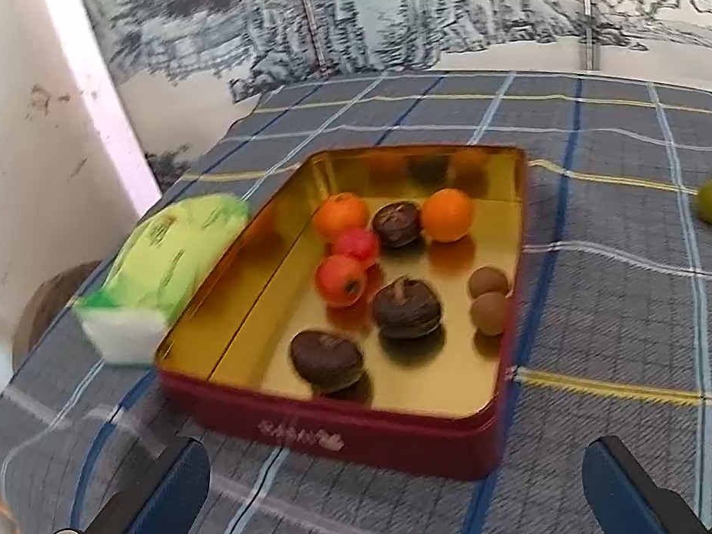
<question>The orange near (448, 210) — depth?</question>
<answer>It's about 12.4 inches away.</answer>
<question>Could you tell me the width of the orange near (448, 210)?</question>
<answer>1.4 inches or so.</answer>
